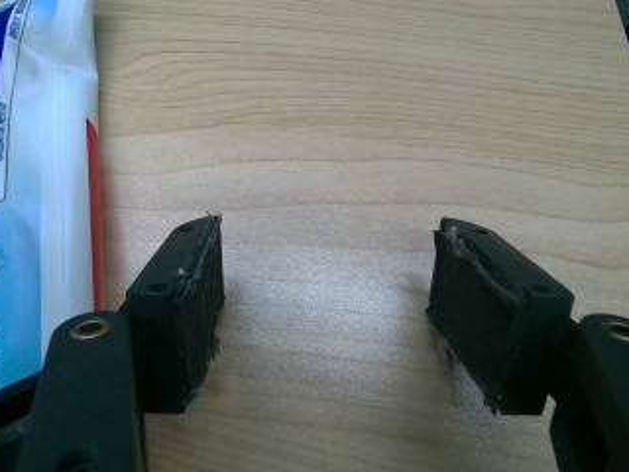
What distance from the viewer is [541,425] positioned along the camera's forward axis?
0.097m

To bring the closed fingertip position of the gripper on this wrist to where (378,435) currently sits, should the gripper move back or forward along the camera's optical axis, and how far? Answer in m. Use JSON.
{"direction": "back", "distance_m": 0.018}

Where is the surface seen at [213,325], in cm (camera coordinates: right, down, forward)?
(-2.1, 1.8, 8.7)

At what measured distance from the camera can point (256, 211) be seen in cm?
12.0

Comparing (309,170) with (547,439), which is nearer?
(547,439)

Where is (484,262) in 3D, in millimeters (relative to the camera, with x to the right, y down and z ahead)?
(32, 5, 81)

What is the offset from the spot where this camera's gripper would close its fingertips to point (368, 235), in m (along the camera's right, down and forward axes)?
(0.011, -0.009, 0.006)

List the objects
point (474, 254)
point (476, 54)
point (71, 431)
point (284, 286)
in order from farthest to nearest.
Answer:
point (476, 54) → point (284, 286) → point (474, 254) → point (71, 431)

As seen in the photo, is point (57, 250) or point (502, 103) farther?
point (502, 103)

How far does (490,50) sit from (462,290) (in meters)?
0.115

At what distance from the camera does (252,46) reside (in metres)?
0.155

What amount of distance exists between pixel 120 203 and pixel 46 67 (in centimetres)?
4.6

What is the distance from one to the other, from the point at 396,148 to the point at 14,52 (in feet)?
0.370

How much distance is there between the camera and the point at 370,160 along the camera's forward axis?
0.132 meters

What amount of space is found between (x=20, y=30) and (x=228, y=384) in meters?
0.116

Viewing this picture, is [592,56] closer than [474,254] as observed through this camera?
No

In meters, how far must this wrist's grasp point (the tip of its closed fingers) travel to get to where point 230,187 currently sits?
0.037

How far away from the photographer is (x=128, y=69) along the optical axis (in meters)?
0.147

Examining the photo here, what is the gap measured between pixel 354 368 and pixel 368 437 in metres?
0.015

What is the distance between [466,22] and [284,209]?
112 millimetres

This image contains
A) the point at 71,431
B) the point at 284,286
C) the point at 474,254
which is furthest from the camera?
the point at 284,286

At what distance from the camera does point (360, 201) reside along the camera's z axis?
4.87 inches

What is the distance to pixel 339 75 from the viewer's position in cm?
14.9

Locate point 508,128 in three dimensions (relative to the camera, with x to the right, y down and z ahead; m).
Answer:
(0.062, -0.035, 0.141)

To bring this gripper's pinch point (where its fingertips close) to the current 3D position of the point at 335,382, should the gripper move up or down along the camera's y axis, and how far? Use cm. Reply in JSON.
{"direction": "down", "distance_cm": 2.6}

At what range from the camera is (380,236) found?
0.119 metres

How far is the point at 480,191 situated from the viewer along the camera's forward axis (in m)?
0.128
